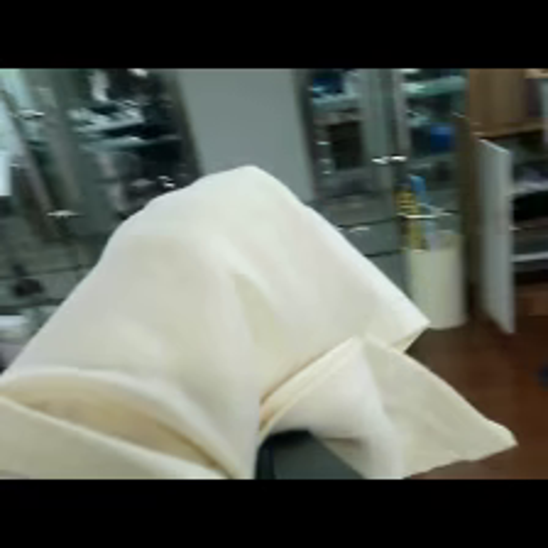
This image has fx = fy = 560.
Estimate the camera's range to the point at (299,456). No need to be exact.
Answer: 14 centimeters
